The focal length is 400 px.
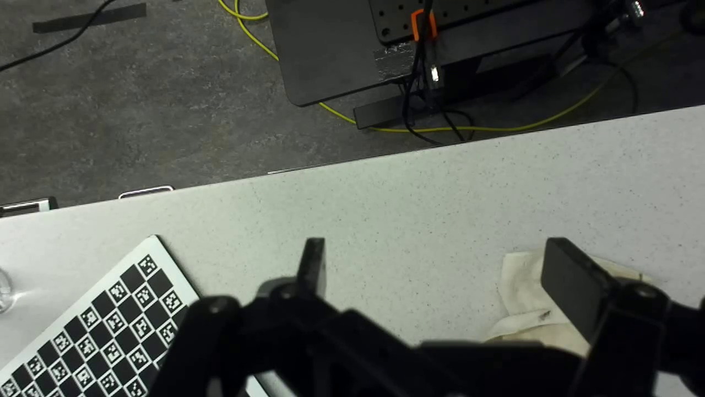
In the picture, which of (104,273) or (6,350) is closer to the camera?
(104,273)

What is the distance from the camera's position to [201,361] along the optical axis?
0.282 ft

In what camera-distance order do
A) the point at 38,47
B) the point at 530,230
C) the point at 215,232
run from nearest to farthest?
the point at 530,230 → the point at 215,232 → the point at 38,47

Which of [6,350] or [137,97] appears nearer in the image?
[6,350]

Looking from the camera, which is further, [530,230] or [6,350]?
[6,350]

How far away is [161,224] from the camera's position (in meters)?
0.553

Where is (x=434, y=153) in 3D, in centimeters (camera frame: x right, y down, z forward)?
(9.7, -5.5, 48.6)

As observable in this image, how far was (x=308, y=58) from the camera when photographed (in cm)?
55.4

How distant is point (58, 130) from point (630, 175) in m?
1.935

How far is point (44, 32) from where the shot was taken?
1.626 m

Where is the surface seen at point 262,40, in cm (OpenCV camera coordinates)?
(-33.1, -57.3, 145.6)

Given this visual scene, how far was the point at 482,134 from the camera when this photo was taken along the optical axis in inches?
51.91

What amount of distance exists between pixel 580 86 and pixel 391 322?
112.9 cm

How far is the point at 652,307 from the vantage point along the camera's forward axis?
0.097m

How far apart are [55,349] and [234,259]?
303mm

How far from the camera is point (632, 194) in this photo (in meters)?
0.445

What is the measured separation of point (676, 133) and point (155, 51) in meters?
1.639

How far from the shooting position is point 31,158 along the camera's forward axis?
5.469 feet

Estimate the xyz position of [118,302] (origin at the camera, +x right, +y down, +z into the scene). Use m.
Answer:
(-0.326, 0.143, 0.559)

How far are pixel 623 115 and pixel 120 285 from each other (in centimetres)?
139.3

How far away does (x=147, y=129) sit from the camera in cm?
156.0

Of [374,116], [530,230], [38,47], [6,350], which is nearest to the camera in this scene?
[530,230]

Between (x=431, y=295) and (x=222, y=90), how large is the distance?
50.06 inches
